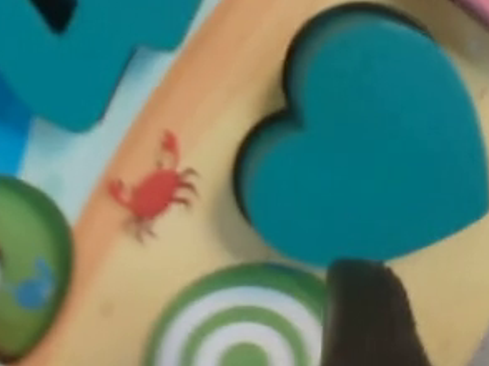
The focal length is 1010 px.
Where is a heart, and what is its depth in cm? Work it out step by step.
Location: (368, 170)
Opposite edges: (237, 165), (472, 106)
Span in pixels = √((472 − 237)² + (165 − 106)²) = 242 px
Physical span ≈ 3.3 cm
Depth = focal length × physical span ÷ span in pixels = 1010 × 3.3 ÷ 242 = 13.8 cm
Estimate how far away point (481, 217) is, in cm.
14.3
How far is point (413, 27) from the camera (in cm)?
13.6
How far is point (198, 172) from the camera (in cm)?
14.3
